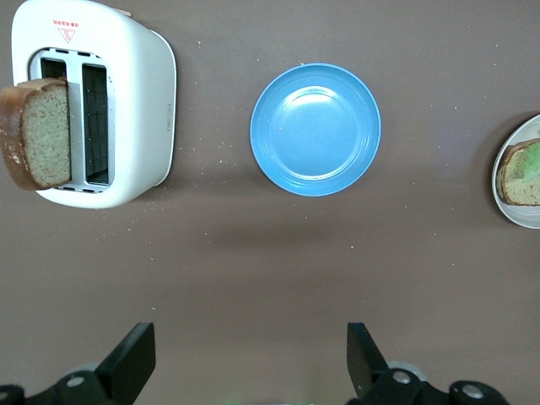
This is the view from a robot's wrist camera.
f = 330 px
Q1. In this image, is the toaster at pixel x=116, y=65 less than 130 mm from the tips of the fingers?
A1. No

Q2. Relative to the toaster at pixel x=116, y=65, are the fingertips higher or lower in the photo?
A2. Lower

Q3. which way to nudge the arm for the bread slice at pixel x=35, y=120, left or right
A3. left

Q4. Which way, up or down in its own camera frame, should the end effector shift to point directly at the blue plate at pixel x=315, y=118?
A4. up

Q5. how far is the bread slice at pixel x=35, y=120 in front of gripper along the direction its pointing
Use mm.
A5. 149

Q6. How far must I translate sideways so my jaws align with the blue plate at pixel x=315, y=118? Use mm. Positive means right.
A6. 76

